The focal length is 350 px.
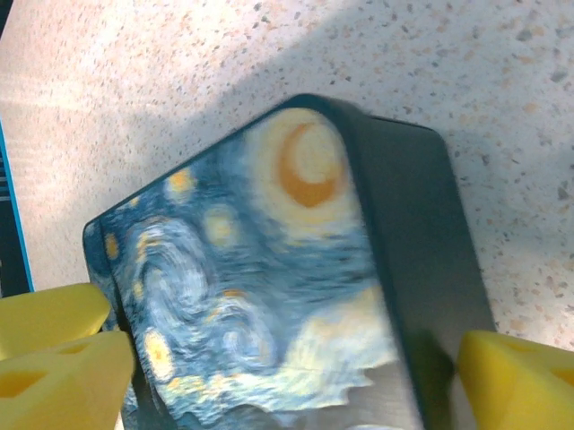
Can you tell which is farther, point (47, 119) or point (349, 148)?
point (47, 119)

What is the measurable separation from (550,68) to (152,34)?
25.0cm

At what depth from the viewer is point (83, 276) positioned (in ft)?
1.366

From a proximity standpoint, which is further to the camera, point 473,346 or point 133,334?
point 133,334

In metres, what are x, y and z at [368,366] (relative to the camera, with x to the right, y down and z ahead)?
(0.018, 0.033, 0.079)

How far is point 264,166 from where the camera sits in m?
0.091

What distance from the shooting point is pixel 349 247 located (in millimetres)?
78

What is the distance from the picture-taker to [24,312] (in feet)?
0.382

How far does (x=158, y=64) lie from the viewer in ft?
0.834

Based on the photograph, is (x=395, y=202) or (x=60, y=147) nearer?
(x=395, y=202)

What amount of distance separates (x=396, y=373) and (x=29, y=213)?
64.0 centimetres

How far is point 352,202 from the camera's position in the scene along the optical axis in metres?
0.076

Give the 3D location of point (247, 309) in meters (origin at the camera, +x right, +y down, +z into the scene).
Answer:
(-0.012, 0.027, 0.104)

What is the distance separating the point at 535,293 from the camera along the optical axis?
0.119 meters

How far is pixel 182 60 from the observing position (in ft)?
0.770

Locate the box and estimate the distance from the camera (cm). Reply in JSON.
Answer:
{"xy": [269, 269], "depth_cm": 9.6}

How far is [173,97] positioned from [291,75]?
10.9cm

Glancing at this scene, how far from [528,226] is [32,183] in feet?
1.995
